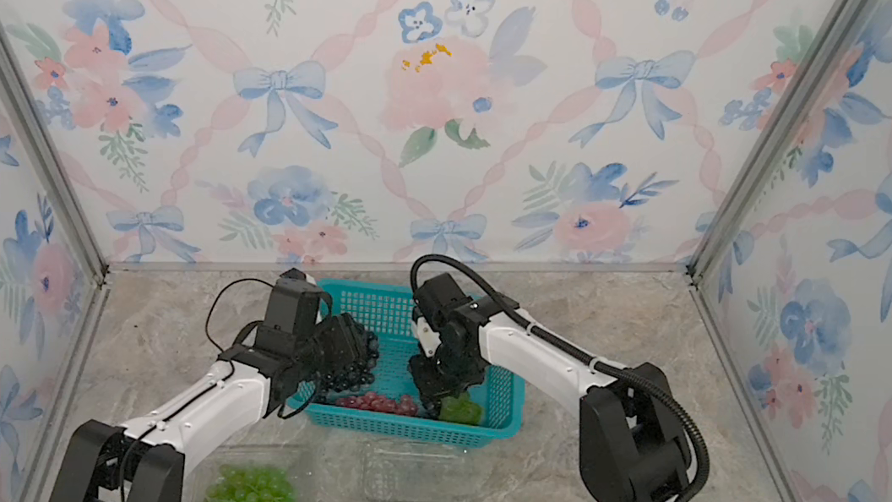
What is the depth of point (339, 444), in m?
0.992
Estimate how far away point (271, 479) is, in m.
0.884
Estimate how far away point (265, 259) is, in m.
1.253
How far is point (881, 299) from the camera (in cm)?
83.5
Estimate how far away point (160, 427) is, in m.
0.528
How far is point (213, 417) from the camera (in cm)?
57.8
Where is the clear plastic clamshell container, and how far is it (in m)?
(242, 493), 0.871 m
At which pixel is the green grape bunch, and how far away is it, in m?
(242, 500), 0.862 m
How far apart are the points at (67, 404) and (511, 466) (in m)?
0.732
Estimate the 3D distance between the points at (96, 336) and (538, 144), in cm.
84.2
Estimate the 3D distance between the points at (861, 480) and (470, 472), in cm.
52.8
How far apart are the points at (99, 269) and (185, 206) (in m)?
0.236
